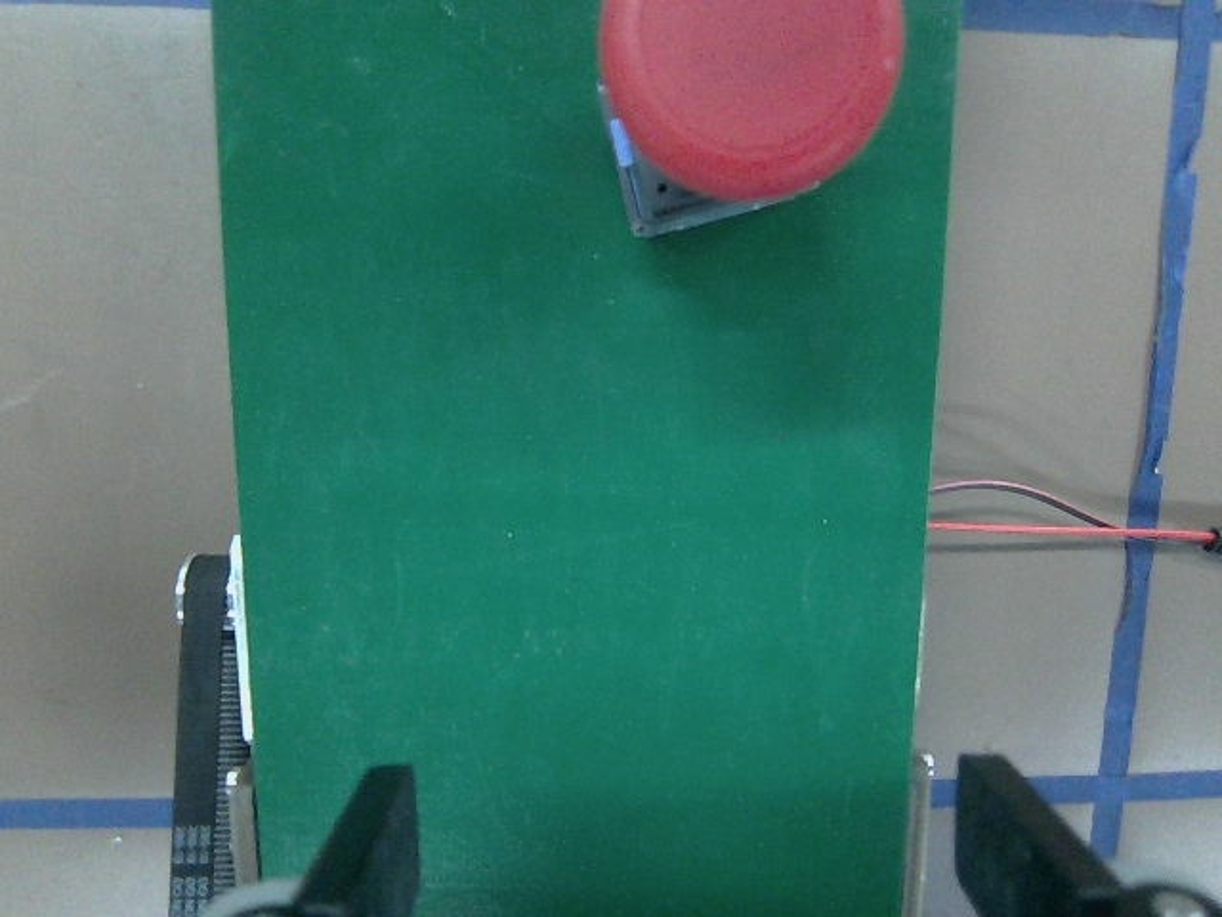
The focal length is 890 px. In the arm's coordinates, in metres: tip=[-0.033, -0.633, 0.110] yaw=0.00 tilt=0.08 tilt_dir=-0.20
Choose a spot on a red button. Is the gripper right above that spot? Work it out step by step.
Red button: pixel (749, 85)
Where the gripper would land: (654, 693)
Offset right in the image ≈ 0.008 m
Offset up in the image ≈ 0.114 m
Image right, in the arm's axes = (cos(yaw), sin(yaw)) = (cos(0.00), sin(0.00)) = (1.000, 0.000)
Image up, in the arm's axes = (-sin(yaw), cos(yaw)) = (0.000, 1.000)
Move = offset right × image right + offset up × image up = 0.008 × (1.000, 0.000) + 0.114 × (0.000, 1.000) = (0.008, 0.114) m
Target = tip + move = (-0.033, -0.633) + (0.008, 0.114) = (-0.025, -0.519) m
Length of the move = √(0.008² + 0.114²) = 0.114 m
Lined up (within 0.02 m)? 0.114 ≥ 0.02, so no
